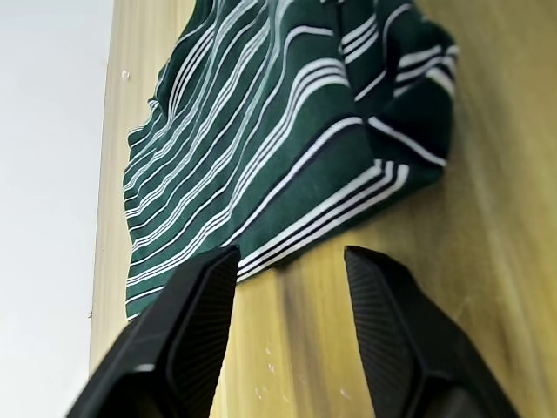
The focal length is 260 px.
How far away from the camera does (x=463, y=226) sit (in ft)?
0.264

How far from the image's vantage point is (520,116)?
7.4cm

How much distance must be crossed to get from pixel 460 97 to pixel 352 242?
0.195 ft

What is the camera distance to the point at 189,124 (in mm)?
228

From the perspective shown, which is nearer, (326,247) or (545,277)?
(545,277)

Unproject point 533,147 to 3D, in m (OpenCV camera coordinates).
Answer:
(0.068, -0.022, 0.071)

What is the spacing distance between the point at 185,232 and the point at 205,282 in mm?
158

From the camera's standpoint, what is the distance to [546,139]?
0.227 feet

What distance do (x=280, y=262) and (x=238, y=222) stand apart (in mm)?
38

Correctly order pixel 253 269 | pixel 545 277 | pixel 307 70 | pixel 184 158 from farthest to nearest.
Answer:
pixel 184 158 → pixel 253 269 → pixel 307 70 → pixel 545 277

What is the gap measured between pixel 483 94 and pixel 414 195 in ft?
0.116

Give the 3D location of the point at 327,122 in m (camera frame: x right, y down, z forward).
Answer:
(0.017, -0.039, 0.098)

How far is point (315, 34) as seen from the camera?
105 millimetres

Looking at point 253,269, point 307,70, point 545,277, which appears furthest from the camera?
point 253,269

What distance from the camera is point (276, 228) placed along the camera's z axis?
0.417 feet

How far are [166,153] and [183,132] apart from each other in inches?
1.39

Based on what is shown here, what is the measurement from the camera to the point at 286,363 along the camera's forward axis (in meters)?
0.127

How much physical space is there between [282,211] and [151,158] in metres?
0.226

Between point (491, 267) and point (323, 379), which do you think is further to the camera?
point (323, 379)

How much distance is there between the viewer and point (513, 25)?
0.076 meters

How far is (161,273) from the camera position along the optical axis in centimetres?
24.0

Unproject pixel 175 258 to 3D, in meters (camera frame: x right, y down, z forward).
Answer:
(-0.093, 0.027, 0.226)

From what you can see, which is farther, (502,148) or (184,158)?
(184,158)
